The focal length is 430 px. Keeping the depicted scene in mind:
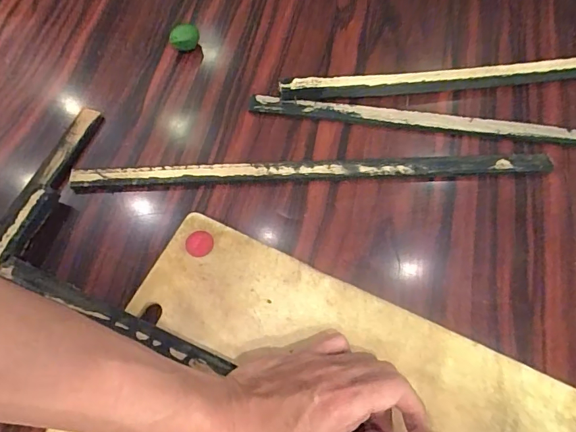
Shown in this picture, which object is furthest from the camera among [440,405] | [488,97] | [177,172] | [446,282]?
[488,97]

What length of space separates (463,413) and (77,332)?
0.27 meters

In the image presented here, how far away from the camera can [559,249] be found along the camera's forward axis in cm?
39.2

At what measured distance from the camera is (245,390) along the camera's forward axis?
0.28 metres

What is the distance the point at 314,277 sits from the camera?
0.36 m

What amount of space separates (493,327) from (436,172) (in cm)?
14.9

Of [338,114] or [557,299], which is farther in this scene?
[338,114]

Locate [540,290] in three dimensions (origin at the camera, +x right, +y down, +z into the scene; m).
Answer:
(0.218, 0.065, 0.371)

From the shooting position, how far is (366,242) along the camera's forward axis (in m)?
0.39

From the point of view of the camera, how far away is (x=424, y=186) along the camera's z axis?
0.41 m

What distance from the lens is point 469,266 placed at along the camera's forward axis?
37.6cm

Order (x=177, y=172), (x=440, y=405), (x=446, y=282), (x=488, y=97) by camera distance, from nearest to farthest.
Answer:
(x=440, y=405) → (x=446, y=282) → (x=177, y=172) → (x=488, y=97)

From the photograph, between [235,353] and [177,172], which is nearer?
[235,353]

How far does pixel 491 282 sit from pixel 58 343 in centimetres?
33.1

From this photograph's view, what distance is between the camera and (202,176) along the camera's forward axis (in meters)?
0.41

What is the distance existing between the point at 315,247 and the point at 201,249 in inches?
3.95

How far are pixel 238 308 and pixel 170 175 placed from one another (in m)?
0.15

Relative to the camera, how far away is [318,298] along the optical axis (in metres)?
0.35

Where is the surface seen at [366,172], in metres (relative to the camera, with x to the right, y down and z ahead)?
(0.075, -0.041, 0.409)

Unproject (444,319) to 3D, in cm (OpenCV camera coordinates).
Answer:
(12.7, 8.4, 34.9)

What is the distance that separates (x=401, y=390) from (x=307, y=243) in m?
0.15

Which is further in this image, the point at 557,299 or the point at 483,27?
the point at 483,27

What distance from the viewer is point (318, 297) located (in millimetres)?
356
